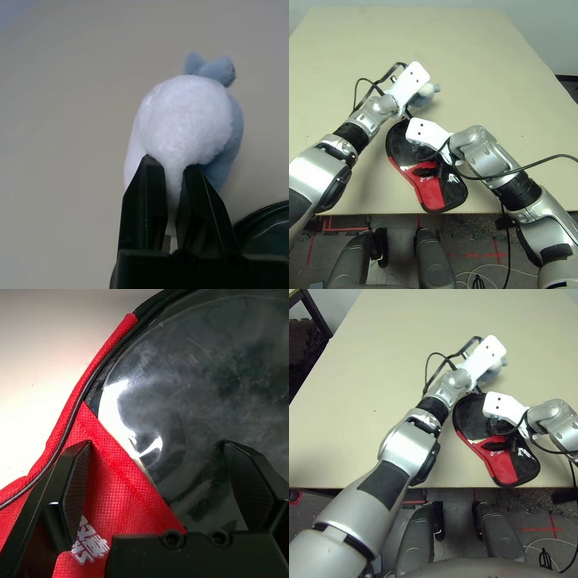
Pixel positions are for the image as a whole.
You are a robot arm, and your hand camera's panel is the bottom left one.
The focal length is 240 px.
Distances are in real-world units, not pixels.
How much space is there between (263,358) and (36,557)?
14.6 cm

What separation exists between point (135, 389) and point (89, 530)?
8.0cm

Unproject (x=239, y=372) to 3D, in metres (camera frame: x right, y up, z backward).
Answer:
(0.056, 0.036, -0.137)

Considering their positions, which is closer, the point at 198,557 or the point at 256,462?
the point at 198,557

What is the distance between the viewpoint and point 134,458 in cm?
13.2

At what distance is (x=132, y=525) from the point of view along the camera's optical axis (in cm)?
13.0

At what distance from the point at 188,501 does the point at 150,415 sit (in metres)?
0.055

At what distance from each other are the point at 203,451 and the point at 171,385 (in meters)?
0.043

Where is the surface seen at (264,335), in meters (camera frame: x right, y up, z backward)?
(0.071, 0.058, -0.136)

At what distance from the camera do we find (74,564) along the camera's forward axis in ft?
0.422

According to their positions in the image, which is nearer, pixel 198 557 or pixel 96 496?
pixel 198 557

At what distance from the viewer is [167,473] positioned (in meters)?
0.136

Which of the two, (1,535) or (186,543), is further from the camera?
(1,535)

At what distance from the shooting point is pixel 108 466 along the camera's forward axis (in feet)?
0.427

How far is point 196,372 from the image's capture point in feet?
0.446

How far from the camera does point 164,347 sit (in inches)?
5.19

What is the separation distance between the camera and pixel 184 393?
136mm
